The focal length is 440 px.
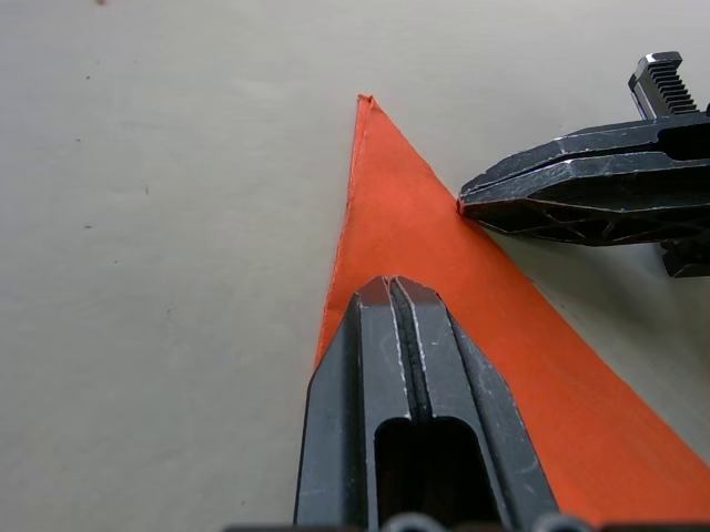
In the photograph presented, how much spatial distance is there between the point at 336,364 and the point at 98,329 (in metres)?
0.053

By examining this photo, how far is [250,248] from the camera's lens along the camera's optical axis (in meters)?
0.106

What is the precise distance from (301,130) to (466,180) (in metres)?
0.056

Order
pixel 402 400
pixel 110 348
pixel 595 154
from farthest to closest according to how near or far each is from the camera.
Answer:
pixel 595 154 > pixel 110 348 > pixel 402 400

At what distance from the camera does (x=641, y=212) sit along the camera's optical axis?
0.111 metres

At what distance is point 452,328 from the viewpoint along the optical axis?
7.3 centimetres

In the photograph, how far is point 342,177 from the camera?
128mm

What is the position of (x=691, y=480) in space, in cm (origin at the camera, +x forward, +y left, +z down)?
(10.4, -8.1, 5.2)

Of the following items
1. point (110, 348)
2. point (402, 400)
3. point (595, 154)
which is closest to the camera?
point (402, 400)

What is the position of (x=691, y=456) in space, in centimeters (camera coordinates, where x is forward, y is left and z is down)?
(10.9, -8.5, 4.8)

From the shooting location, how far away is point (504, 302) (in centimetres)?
11.8

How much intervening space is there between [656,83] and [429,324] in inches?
5.42

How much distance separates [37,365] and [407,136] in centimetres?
11.7

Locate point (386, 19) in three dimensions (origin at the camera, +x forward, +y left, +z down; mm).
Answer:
(169, -12, -96)

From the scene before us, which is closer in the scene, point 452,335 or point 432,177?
point 452,335

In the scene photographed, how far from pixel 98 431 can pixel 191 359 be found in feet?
0.066

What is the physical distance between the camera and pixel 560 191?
11.4cm

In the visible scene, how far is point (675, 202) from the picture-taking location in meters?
0.109

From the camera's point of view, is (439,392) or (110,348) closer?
(439,392)

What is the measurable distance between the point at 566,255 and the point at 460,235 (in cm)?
3.6

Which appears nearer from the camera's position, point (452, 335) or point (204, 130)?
point (452, 335)

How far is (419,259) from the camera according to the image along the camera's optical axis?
0.370 feet

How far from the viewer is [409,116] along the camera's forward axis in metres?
0.149
